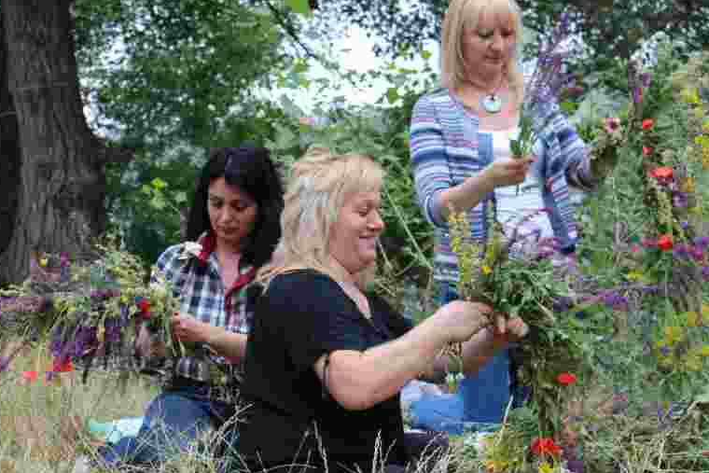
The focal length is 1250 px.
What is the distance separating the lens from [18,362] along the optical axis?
4.84 meters

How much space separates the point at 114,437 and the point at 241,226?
2.88 ft

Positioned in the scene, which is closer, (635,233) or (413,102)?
(635,233)

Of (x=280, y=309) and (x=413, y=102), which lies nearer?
(x=280, y=309)

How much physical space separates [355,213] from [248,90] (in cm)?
655

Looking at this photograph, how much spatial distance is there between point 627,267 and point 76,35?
7.31 meters

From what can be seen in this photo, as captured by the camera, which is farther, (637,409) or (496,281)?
(637,409)

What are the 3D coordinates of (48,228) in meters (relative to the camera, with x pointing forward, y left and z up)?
(7.80, 1.91, 0.05)

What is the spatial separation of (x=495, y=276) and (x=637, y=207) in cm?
112

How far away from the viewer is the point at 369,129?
221 inches

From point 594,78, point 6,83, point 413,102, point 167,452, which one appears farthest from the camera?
point 6,83

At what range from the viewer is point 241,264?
3.78m

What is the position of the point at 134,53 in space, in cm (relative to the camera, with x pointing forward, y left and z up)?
(978, 172, 143)

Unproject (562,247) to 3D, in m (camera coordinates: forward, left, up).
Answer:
(3.59, -0.59, -0.03)

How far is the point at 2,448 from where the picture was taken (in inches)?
126

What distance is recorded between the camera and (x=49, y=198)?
308 inches

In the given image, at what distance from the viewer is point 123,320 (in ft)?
11.6

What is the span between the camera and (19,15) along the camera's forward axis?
7965mm

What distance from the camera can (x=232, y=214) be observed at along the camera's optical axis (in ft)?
12.2

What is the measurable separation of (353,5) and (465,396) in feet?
19.0

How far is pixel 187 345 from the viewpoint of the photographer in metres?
3.63

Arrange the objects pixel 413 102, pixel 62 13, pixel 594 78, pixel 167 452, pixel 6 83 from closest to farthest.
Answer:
pixel 167 452, pixel 594 78, pixel 413 102, pixel 62 13, pixel 6 83

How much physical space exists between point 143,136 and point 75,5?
3.65 feet
